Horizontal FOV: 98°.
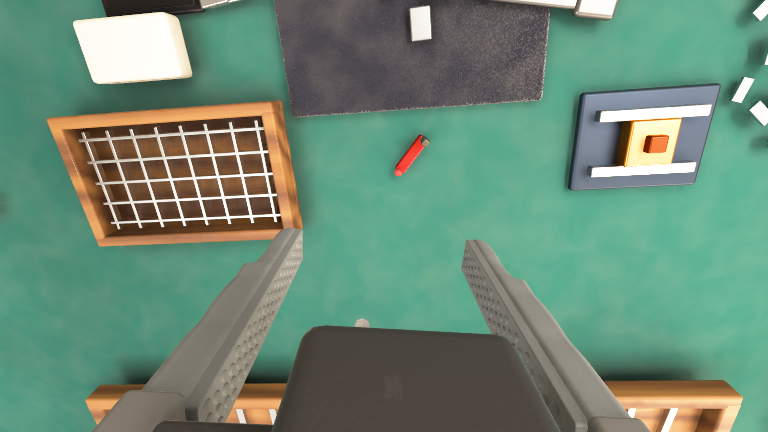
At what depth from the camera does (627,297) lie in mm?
451

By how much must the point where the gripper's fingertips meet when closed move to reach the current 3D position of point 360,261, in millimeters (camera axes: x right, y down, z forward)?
(-32, 45, 286)

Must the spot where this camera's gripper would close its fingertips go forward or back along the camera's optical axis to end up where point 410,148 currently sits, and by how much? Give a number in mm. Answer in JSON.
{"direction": "forward", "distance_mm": 220}

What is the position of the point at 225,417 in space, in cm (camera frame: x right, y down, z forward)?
(-4.0, 5.1, 8.4)

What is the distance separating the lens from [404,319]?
484 millimetres

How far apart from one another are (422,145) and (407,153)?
0.020 m

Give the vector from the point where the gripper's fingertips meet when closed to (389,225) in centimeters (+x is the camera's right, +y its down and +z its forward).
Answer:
(0.7, -0.4, 26.5)

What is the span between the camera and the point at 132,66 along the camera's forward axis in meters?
0.344

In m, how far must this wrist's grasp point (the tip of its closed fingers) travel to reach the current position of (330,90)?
0.262

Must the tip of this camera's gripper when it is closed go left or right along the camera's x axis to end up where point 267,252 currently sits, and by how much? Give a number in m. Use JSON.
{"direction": "left", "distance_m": 0.048}

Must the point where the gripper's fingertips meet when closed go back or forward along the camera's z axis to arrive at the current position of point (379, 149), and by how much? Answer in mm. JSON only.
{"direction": "forward", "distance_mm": 230}

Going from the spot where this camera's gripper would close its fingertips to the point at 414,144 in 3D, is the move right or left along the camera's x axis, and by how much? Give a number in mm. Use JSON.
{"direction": "right", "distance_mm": 35}

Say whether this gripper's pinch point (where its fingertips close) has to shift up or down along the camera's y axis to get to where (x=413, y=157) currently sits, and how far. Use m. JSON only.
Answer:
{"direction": "up", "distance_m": 0.085}

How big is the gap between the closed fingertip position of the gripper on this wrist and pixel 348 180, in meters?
0.257

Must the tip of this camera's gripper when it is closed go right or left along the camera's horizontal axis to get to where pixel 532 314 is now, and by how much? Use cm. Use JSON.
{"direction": "right", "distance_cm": 4.8}

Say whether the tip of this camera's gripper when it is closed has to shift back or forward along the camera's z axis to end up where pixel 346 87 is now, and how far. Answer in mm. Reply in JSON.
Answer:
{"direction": "forward", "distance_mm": 200}

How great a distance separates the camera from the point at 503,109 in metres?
0.374

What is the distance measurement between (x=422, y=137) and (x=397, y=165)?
46 mm

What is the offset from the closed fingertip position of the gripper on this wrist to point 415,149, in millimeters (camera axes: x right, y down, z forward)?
(37, -94, 220)
